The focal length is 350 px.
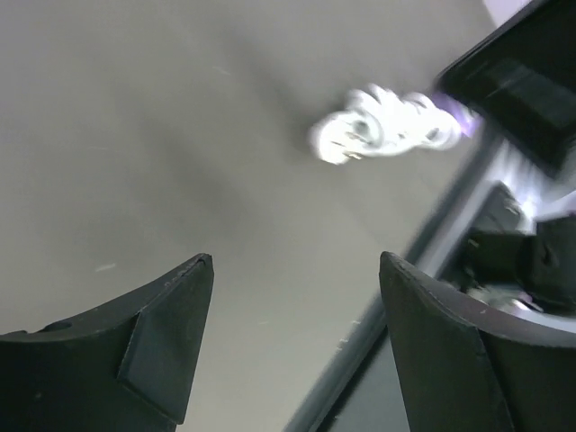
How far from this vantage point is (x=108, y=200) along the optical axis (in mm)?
236

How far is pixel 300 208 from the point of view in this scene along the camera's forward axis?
306 millimetres

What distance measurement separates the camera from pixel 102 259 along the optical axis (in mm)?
233

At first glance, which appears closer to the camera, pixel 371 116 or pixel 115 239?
pixel 115 239

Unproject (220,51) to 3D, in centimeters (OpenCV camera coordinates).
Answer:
(-5.7, -13.1, 27.7)

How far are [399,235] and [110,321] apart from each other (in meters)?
0.320

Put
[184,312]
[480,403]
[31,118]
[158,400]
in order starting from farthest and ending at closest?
[31,118], [184,312], [158,400], [480,403]

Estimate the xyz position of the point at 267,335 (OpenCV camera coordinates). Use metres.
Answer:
(-0.020, 0.097, 0.288)

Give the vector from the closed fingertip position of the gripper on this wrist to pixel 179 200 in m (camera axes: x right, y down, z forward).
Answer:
(-0.084, -0.031, 0.108)

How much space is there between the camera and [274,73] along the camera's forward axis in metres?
0.299

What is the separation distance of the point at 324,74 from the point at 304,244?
15.8 centimetres

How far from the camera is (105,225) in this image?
23.4 centimetres

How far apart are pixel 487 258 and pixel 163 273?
1.029 feet

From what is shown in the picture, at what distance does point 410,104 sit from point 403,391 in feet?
0.913

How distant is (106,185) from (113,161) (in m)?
0.017

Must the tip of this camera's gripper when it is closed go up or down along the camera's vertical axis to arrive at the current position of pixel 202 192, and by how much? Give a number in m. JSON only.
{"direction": "up", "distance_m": 0.038}

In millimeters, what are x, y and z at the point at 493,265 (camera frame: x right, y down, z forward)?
(204, 50, 354)

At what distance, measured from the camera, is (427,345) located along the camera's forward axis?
0.095 meters

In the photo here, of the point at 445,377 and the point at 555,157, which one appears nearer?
the point at 445,377

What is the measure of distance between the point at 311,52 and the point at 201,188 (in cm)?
16.3

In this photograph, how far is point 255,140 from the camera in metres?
0.288

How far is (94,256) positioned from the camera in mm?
230

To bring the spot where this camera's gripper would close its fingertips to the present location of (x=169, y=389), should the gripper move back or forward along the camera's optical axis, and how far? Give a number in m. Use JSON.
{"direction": "back", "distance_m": 0.049}

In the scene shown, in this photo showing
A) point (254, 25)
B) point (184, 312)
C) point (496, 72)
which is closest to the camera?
point (184, 312)

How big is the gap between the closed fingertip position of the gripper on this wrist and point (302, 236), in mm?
157

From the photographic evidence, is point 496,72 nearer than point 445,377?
No

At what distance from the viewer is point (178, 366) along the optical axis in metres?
0.108
